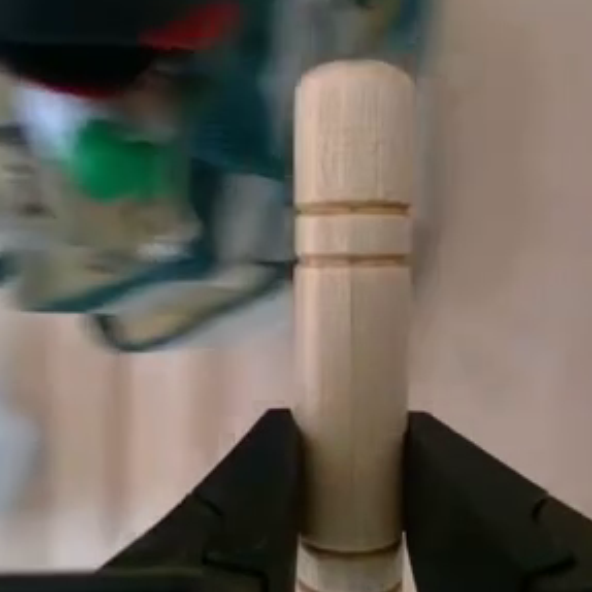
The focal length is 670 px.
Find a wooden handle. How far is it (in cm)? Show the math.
Position in the image: (355, 130)
Edge pixels: (298, 379), (407, 379)
Size in pixels = 407 - 298 = 109 px
Actual size ≈ 1.5 cm
Distance from the camera = focal length × actual size / size in pixels = 670 × 1.5 / 109 = 9.2 cm
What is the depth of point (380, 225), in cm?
9.0
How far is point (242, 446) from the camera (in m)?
0.09
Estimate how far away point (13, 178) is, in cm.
22.5
